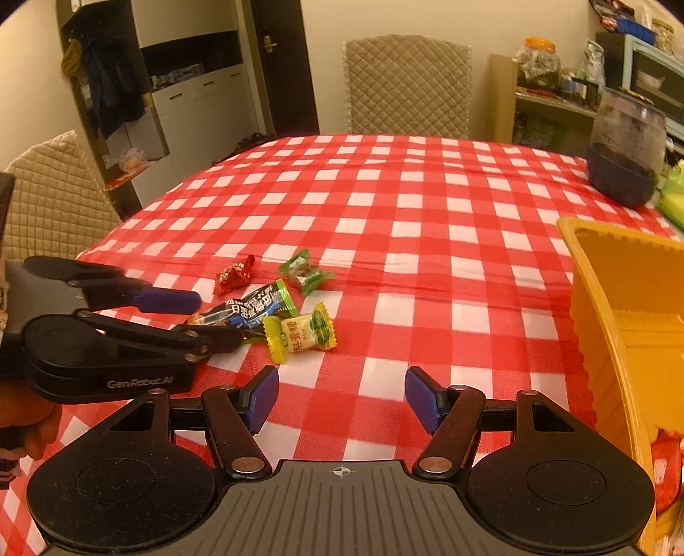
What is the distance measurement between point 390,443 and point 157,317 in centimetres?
21.5

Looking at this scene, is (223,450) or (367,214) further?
(367,214)

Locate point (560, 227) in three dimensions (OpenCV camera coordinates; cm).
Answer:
(14.6, -4.5, 17.2)

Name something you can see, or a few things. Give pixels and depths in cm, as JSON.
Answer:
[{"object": "bar", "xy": [252, 306], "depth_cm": 22.0}, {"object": "orange basket", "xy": [599, 300], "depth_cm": 12.8}, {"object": "yellow candy", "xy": [302, 334], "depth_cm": 20.3}]

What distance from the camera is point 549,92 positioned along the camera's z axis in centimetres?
67.3

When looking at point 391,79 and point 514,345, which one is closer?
point 514,345

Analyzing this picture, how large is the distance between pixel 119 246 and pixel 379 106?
0.918 meters

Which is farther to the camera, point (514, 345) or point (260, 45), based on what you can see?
point (260, 45)

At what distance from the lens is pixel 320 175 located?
0.397m

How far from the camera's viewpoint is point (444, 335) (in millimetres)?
205

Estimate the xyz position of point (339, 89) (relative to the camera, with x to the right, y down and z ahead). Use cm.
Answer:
(-0.4, -84.5, 111.9)

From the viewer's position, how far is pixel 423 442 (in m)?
0.157

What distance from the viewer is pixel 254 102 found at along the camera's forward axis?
8.449 feet

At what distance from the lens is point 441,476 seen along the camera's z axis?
0.177 feet

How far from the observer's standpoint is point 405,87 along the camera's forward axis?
0.872m

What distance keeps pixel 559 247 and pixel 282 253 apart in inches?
10.45

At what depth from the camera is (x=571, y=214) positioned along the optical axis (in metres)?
0.293

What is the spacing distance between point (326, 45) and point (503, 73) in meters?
0.700
